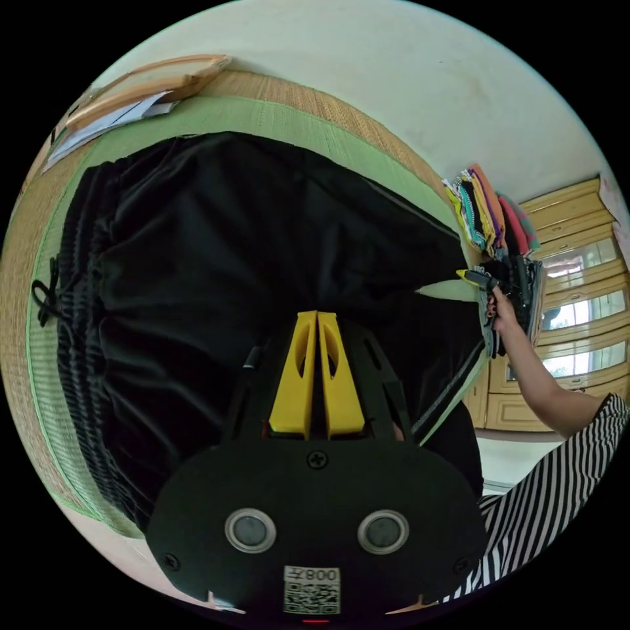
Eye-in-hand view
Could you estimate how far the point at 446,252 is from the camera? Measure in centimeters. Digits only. 35.3
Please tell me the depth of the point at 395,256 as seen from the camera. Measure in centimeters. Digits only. 24.2
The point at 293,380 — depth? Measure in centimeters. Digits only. 7.8
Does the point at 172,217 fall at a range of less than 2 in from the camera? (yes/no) No.
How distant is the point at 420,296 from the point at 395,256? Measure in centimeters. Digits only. 7.6
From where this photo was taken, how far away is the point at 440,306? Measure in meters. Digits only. 0.290
